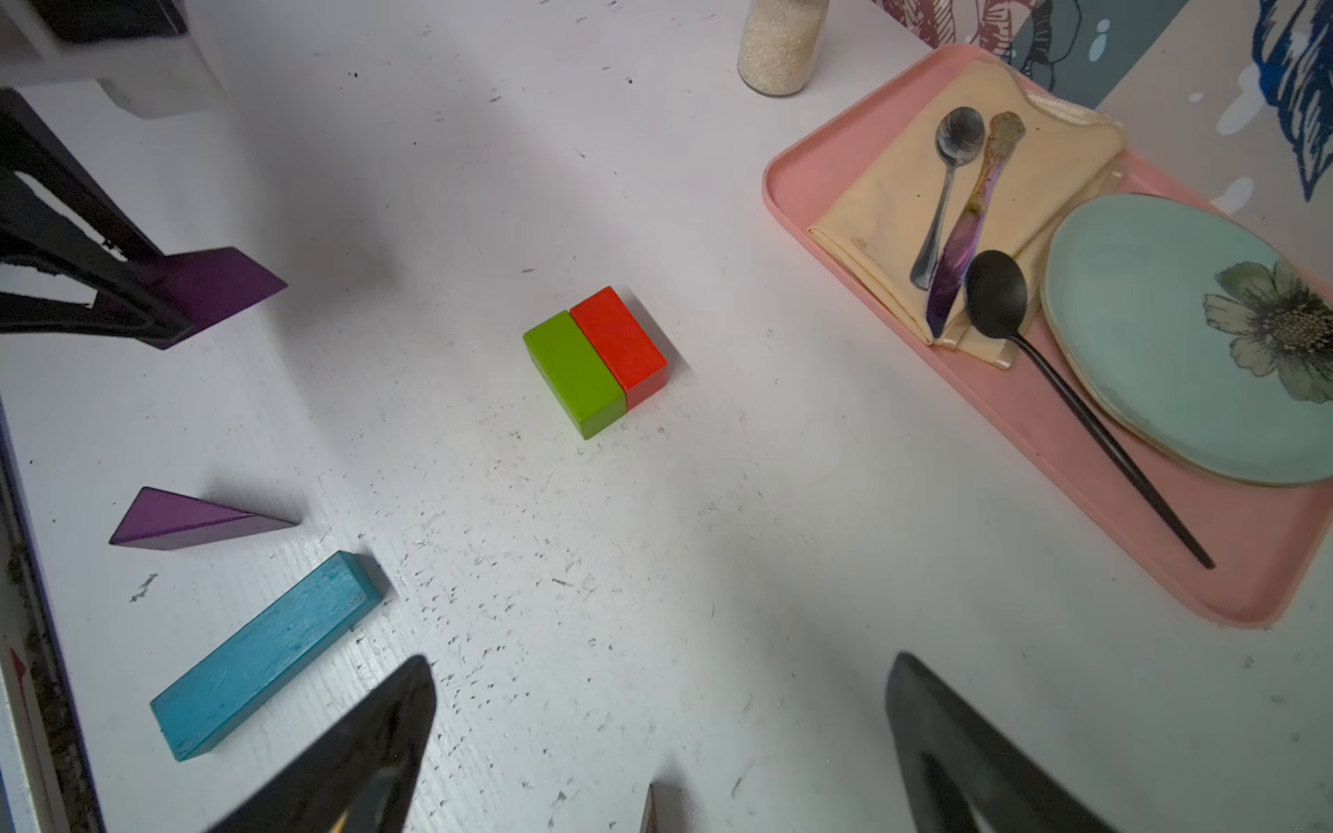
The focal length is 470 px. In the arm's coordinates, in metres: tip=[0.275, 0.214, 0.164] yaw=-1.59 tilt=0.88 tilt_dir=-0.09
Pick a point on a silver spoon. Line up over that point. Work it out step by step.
Silver spoon: pixel (960, 134)
Spot straight below the gripper: (640, 652)
Error right in the picture ≈ 0.234 m
Error up in the picture ≈ 0.335 m
Picture right, in the arm's axes = (cos(yaw), sin(yaw)) = (cos(-1.59), sin(-1.59)) = (-0.019, -1.000)
Picture up, in the arm's axes = (-sin(yaw), cos(yaw)) = (1.000, -0.019)
Move = error right × picture right + error up × picture up = 0.234 × (-0.019, -1.000) + 0.335 × (1.000, -0.019) = (0.331, -0.240) m
Goal = tip + move = (0.275, 0.214) + (0.331, -0.240) = (0.606, -0.026) m
Distance to move = √(0.331² + (-0.240)²) = 0.409 m
Lined up to begin with (within 0.02 m)? 0.409 ≥ 0.02, so no
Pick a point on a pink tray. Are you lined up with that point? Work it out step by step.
Pink tray: pixel (1215, 505)
Spot straight below the gripper: (640, 652)
Error right in the picture ≈ 0.338 m
Error up in the picture ≈ 0.074 m
Picture right, in the arm's axes = (cos(yaw), sin(yaw)) = (cos(-1.59), sin(-1.59)) = (-0.019, -1.000)
Picture up, in the arm's axes = (-sin(yaw), cos(yaw)) = (1.000, -0.019)
Move = error right × picture right + error up × picture up = 0.338 × (-0.019, -1.000) + 0.074 × (1.000, -0.019) = (0.068, -0.339) m
Goal = tip + move = (0.275, 0.214) + (0.068, -0.339) = (0.343, -0.125) m
Distance to move = √(0.068² + (-0.339)²) = 0.346 m
Lined up (within 0.02 m)? 0.346 ≥ 0.02, so no
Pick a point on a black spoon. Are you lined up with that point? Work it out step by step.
Black spoon: pixel (997, 287)
Spot straight below the gripper: (640, 652)
Error right in the picture ≈ 0.226 m
Error up in the picture ≈ 0.202 m
Picture right, in the arm's axes = (cos(yaw), sin(yaw)) = (cos(-1.59), sin(-1.59)) = (-0.019, -1.000)
Picture up, in the arm's axes = (-sin(yaw), cos(yaw)) = (1.000, -0.019)
Move = error right × picture right + error up × picture up = 0.226 × (-0.019, -1.000) + 0.202 × (1.000, -0.019) = (0.198, -0.230) m
Goal = tip + move = (0.275, 0.214) + (0.198, -0.230) = (0.473, -0.016) m
Distance to move = √(0.198² + (-0.230)²) = 0.303 m
Lined up (within 0.02 m)? 0.303 ≥ 0.02, so no
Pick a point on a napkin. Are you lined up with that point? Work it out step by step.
Napkin: pixel (1062, 169)
Spot straight below the gripper: (640, 652)
Error right in the picture ≈ 0.305 m
Error up in the picture ≈ 0.306 m
Picture right, in the arm's axes = (cos(yaw), sin(yaw)) = (cos(-1.59), sin(-1.59)) = (-0.019, -1.000)
Picture up, in the arm's axes = (-sin(yaw), cos(yaw)) = (1.000, -0.019)
Move = error right × picture right + error up × picture up = 0.305 × (-0.019, -1.000) + 0.306 × (1.000, -0.019) = (0.300, -0.311) m
Goal = tip + move = (0.275, 0.214) + (0.300, -0.311) = (0.575, -0.097) m
Distance to move = √(0.300² + (-0.311)²) = 0.432 m
Lined up (within 0.02 m)? 0.432 ≥ 0.02, so no
